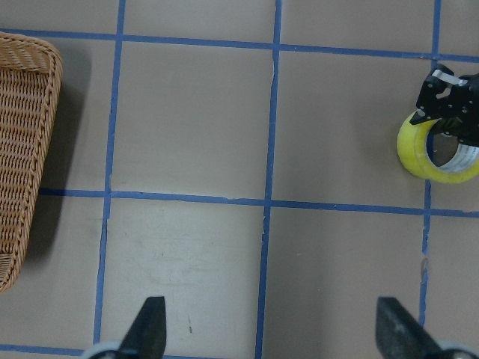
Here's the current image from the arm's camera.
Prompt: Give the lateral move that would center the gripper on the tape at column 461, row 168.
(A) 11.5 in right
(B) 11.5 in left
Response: (A)

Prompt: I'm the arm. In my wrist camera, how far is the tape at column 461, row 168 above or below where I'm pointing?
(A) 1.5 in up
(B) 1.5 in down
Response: (A)

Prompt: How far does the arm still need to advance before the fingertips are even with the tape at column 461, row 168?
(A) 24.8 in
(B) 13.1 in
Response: (B)

